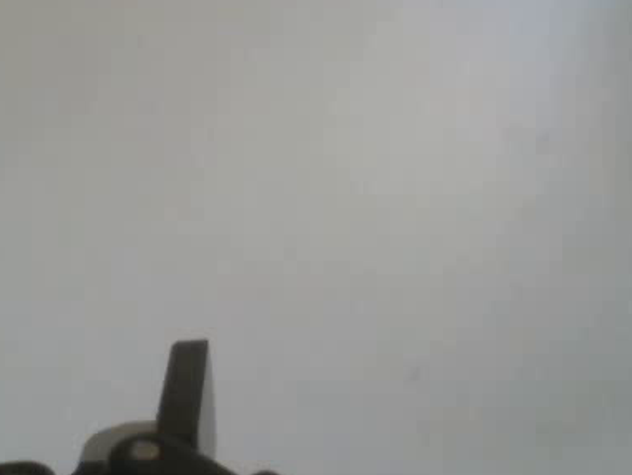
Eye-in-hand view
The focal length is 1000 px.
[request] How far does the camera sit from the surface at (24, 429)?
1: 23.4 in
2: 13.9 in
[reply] 2: 13.9 in
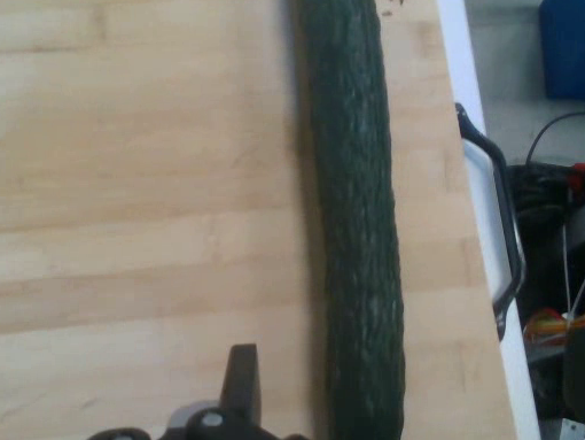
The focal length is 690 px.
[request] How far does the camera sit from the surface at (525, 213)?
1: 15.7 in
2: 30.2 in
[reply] 2: 30.2 in
